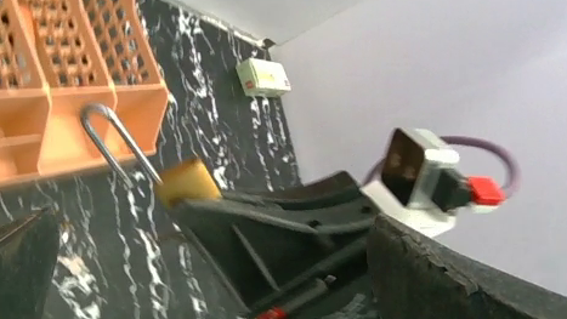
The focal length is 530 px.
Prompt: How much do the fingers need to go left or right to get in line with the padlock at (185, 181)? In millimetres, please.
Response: left: 14 millimetres

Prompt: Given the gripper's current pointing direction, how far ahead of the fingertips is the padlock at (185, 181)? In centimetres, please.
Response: 8.7 centimetres

